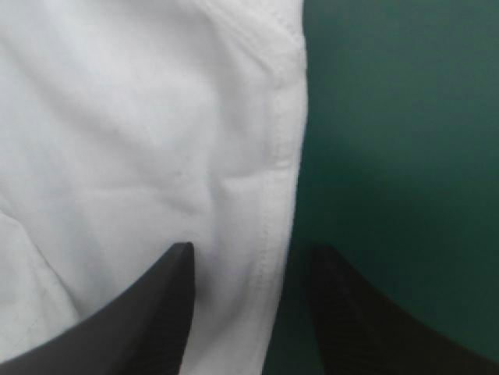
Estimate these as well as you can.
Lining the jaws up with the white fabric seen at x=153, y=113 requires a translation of 2.8 cm left and 4.9 cm up.
